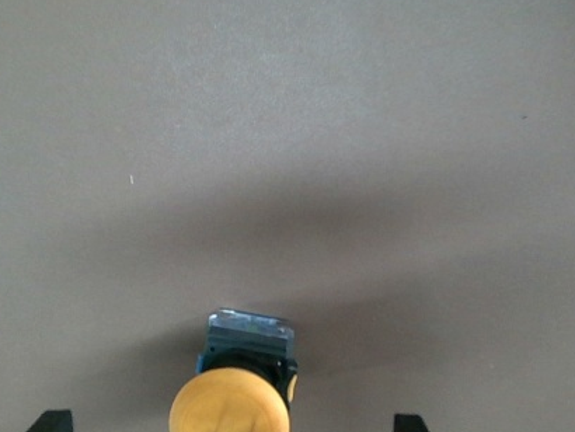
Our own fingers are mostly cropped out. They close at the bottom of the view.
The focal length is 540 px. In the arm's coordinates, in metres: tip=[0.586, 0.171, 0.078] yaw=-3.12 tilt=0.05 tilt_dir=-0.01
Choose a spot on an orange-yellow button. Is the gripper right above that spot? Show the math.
Orange-yellow button: pixel (229, 422)
Going straight down, the gripper lands at: (240, 417)
Error right in the picture ~ -0.004 m
Error up in the picture ~ -0.002 m
Picture right, in the arm's axes = (cos(yaw), sin(yaw)) = (cos(-3.12), sin(-3.12)) = (-1.000, -0.022)
Picture up, in the arm's axes = (-sin(yaw), cos(yaw)) = (0.022, -1.000)
Move = error right * picture right + error up * picture up = -0.004 * (-1.000, -0.022) + (-0.002) * (0.022, -1.000) = (0.004, 0.002) m
Target = tip + move = (0.586, 0.171) + (0.004, 0.002) = (0.590, 0.173) m
Distance to move = sqrt(0.004**2 + 0.002**2) = 0.004 m
Lined up (within 0.02 m)? 0.004 < 0.02, so yes
